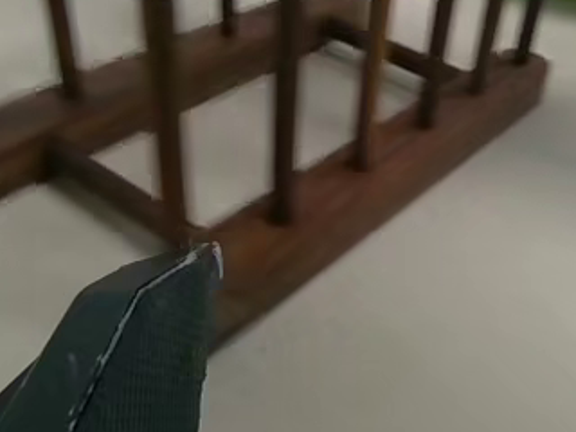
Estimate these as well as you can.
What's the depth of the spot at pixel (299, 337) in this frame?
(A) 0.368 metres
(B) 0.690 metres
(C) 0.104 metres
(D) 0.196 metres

D

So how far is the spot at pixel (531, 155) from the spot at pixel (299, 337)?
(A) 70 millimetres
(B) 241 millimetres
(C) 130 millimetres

C

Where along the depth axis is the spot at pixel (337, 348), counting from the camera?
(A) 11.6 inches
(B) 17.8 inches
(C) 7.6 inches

C

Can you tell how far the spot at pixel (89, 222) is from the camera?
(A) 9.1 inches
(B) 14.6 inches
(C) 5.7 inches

A

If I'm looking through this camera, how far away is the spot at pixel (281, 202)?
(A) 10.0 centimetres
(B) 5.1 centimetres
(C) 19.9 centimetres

C

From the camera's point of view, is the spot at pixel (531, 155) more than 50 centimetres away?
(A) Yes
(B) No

B

